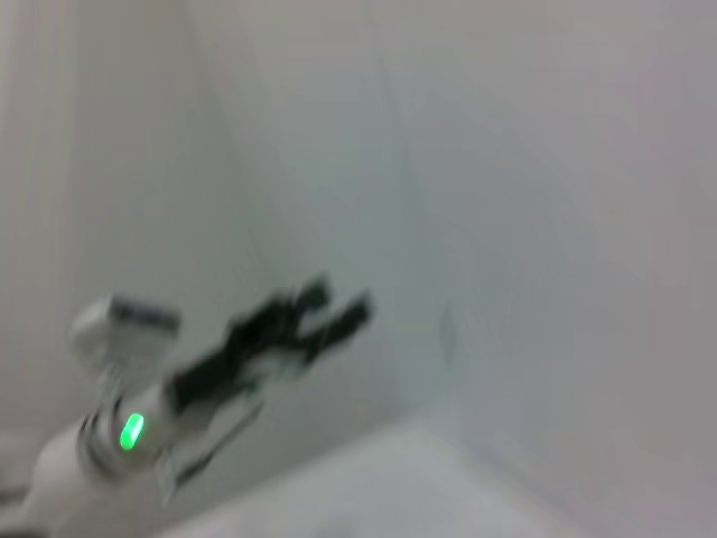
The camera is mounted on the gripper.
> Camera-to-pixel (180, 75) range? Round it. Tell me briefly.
Close to 42 inches.
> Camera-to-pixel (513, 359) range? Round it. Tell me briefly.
Close to 27 inches.
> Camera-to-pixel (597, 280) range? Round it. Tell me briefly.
Close to 21 inches.
